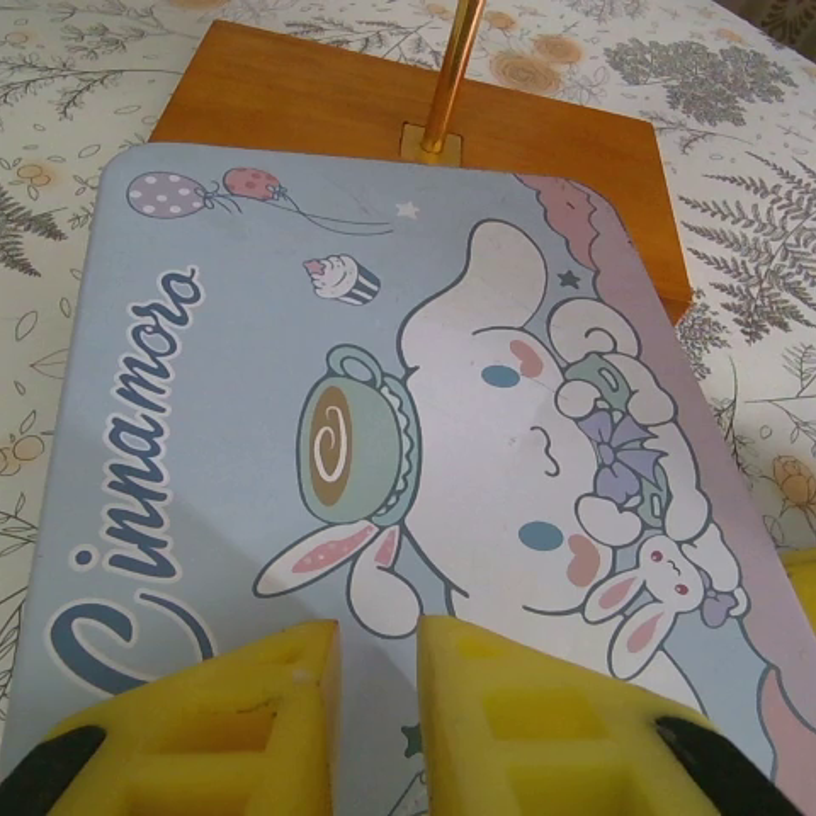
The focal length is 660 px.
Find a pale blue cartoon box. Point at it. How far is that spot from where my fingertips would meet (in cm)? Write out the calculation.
Where the fingertips would meet: at (379, 651), depth ~ 9.4 cm
Pale blue cartoon box: at (373, 395), depth ~ 12.5 cm
Forward = object depth - fingertip depth = 12.5 - 9.4 = 3.1 cm
Right of the fingertips ~ -0.1 cm
Down from the fingertips ~ -3.7 cm
Distance = sqrt(forward**2 + right**2 + down**2) = sqrt(3.1**2 + (-0.1)**2 + (-3.7)**2) = 4.8 cm
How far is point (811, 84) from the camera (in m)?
0.410
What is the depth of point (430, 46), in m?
0.355
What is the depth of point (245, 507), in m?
0.109
